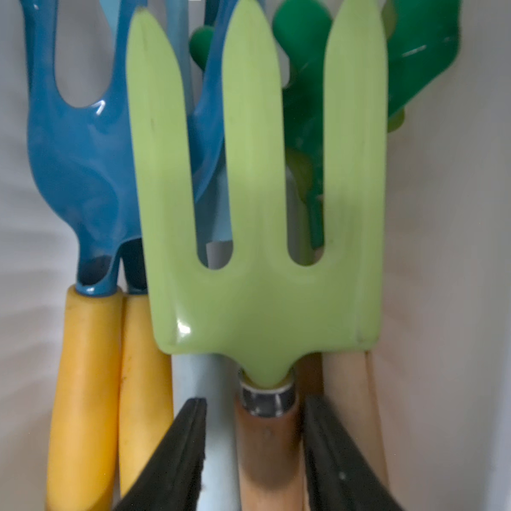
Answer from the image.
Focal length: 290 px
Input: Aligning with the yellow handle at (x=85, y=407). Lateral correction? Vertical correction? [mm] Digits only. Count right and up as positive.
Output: -52, 7
